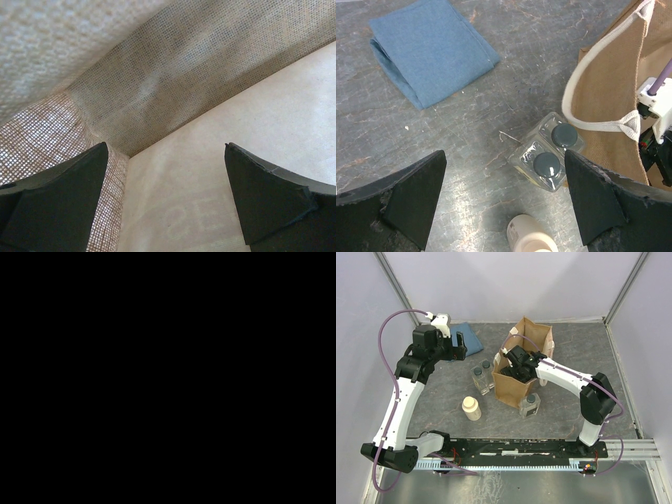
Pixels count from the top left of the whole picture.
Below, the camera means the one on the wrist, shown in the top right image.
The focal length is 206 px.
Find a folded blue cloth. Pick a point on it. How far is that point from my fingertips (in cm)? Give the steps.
Where the fingertips would meet: pixel (504, 151), depth ~ 14.9 cm
Folded blue cloth: pixel (430, 50), depth ~ 45.1 cm
Forward = object depth - fingertip depth = 45.1 - 14.9 = 30.2 cm
Right of the fingertips ~ -16.8 cm
Down from the fingertips ~ -18.6 cm
Straight-line distance = sqrt(forward**2 + right**2 + down**2) = sqrt(30.2**2 + (-16.8)**2 + (-18.6)**2) = 39.2 cm
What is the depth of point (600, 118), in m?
0.29
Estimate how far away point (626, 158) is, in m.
0.25
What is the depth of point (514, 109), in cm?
47.3
